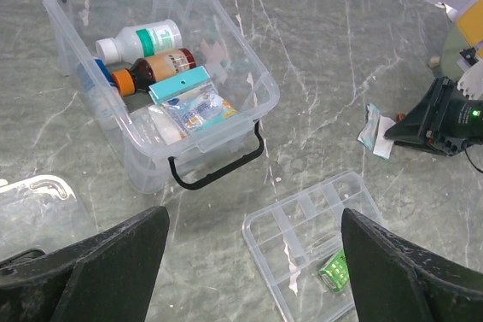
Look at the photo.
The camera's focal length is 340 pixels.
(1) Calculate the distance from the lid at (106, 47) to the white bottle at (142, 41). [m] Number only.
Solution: 0.042
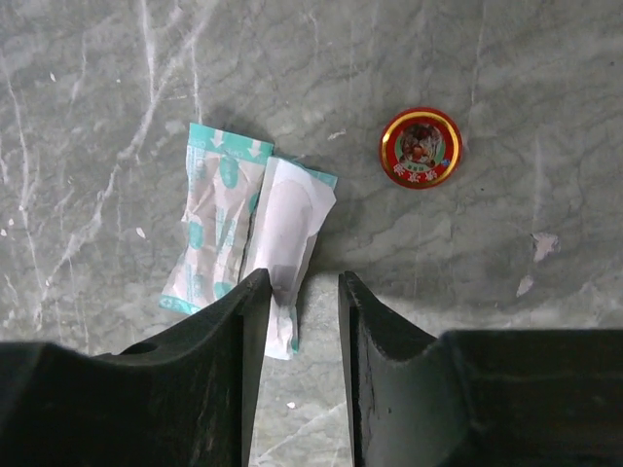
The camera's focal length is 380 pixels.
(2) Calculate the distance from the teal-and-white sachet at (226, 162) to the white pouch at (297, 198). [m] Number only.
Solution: 0.031
